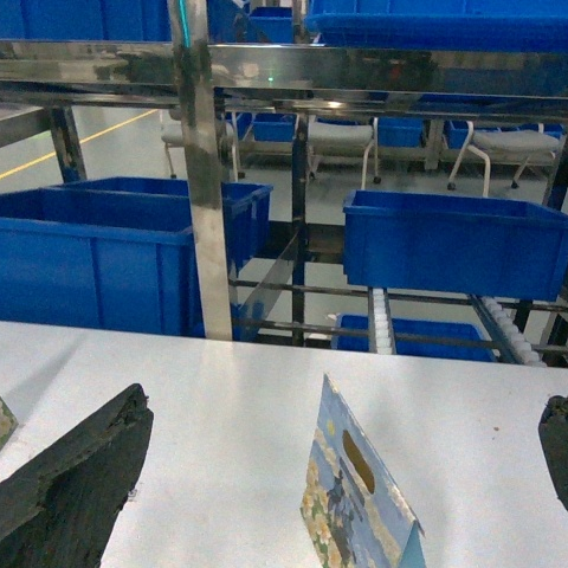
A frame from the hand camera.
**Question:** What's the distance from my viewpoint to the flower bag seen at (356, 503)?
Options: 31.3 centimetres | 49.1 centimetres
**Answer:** 31.3 centimetres

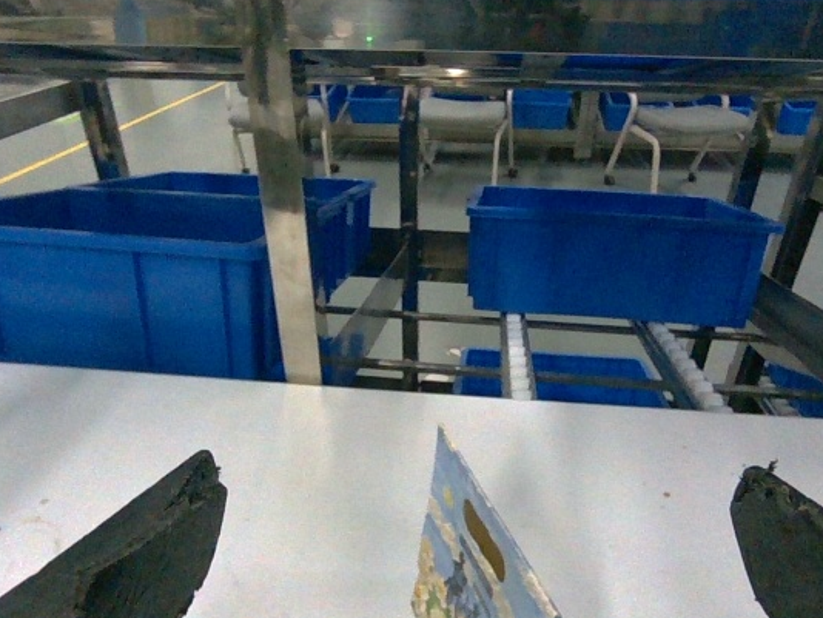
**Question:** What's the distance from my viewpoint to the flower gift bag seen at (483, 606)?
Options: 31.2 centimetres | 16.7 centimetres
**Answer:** 31.2 centimetres

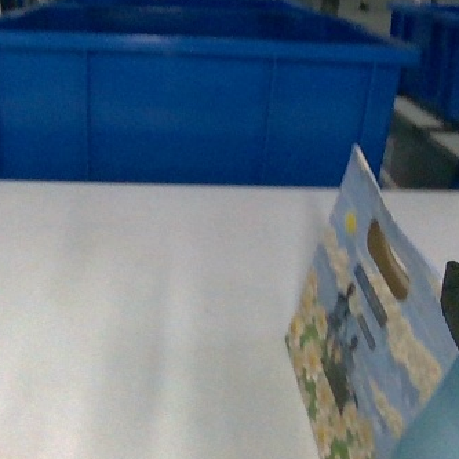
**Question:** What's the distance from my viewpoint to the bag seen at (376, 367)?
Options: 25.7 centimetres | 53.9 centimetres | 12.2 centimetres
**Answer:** 25.7 centimetres

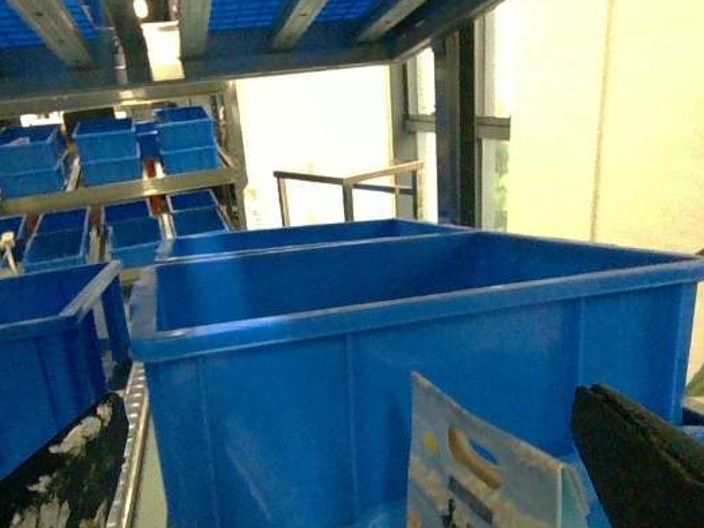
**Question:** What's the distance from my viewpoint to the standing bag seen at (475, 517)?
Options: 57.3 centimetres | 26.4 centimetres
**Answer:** 26.4 centimetres

